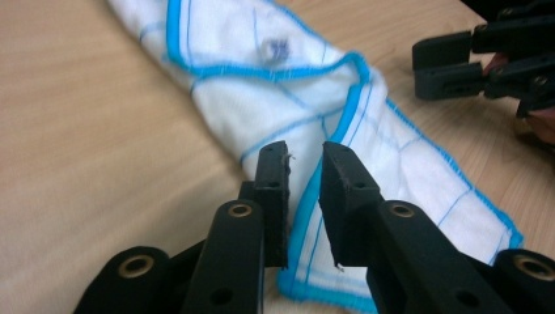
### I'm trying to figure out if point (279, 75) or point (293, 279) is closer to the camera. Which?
point (293, 279)

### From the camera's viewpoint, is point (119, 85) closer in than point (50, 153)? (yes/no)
no

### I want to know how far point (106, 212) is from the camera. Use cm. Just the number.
11

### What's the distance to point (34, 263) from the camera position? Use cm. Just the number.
10

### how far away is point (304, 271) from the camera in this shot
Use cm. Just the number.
11

